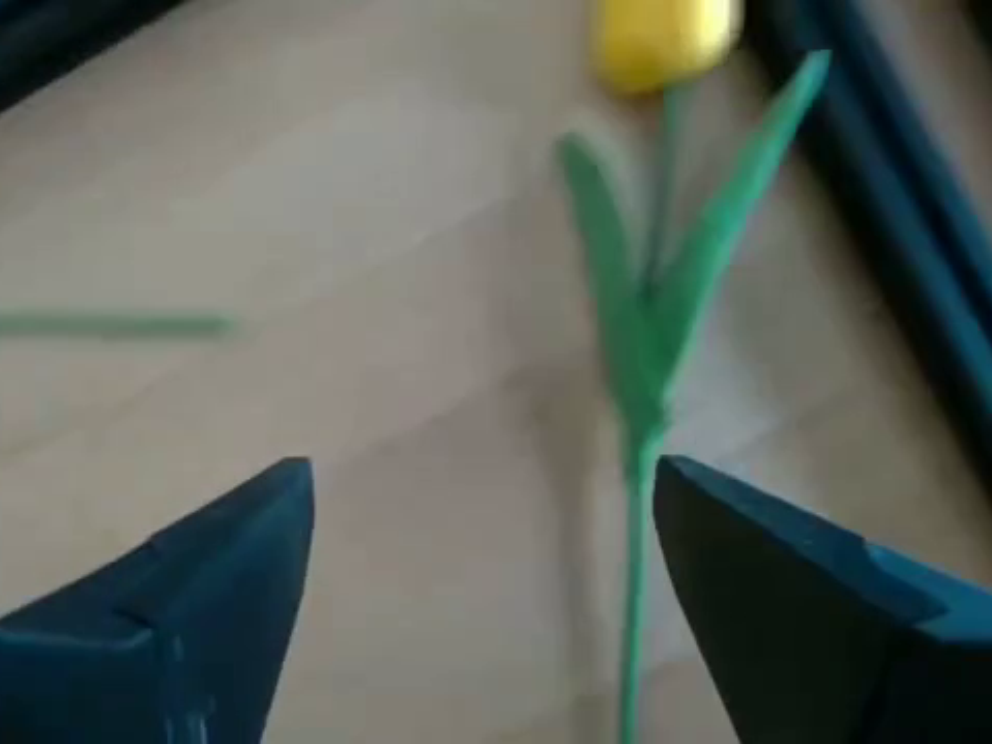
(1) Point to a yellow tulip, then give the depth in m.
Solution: [662, 38], 0.184 m
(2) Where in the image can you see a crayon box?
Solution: crayon box not found
